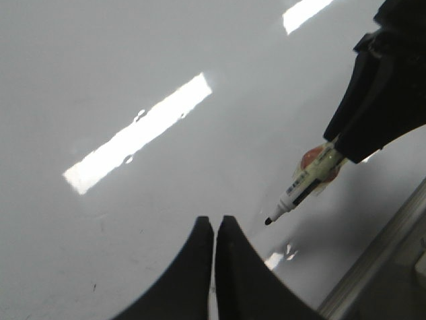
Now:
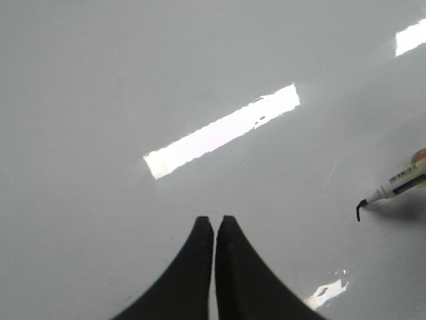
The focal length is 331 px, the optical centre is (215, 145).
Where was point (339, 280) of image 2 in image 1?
hidden
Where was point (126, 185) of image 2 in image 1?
[4, 211]
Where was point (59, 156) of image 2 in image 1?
out of view
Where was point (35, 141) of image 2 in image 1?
out of view
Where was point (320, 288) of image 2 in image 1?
hidden
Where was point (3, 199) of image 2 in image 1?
out of view
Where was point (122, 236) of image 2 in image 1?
[8, 263]
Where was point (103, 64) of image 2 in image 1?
out of view
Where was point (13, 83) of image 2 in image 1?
out of view
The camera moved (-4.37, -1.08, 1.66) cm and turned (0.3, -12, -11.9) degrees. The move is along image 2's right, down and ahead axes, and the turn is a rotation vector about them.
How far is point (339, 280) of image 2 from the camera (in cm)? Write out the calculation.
Match in image 1: hidden, so can't triangulate
Depth by eye ≈ 27.3 cm
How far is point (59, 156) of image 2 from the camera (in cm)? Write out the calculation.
Match in image 1: out of view, so can't triangulate
Depth by eye ≈ 31.0 cm
